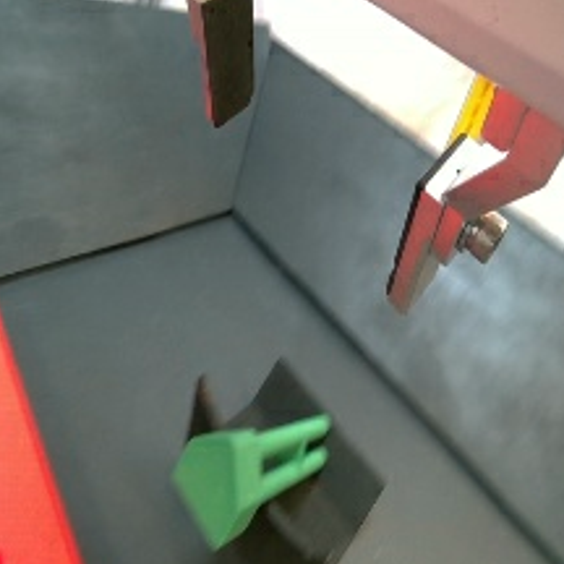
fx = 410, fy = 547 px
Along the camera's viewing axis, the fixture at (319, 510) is 32.5 centimeters out.
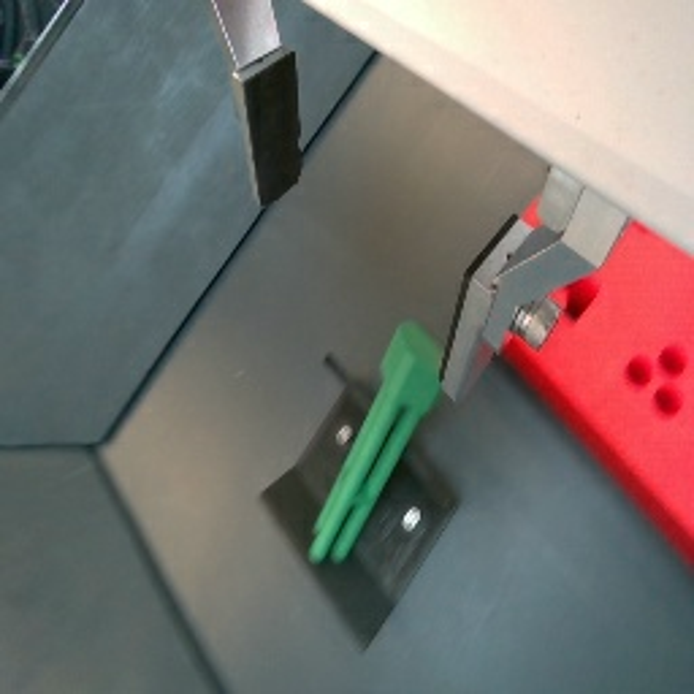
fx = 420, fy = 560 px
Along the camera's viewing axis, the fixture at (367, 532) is 34.4 centimeters out.
